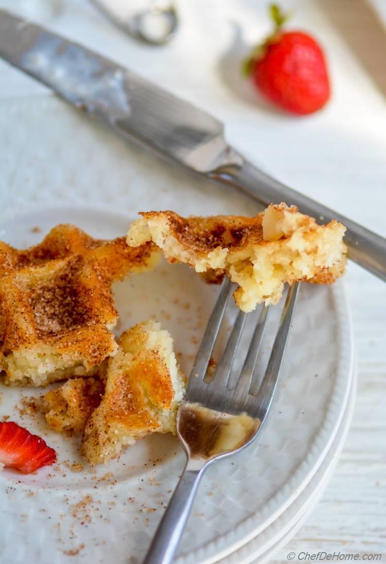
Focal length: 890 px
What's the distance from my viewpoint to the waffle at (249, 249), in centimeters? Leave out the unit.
24.9
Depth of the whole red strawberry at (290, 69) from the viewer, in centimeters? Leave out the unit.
35.2
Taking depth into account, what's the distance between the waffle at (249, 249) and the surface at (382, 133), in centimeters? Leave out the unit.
13.4
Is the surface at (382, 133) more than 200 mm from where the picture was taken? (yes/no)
yes
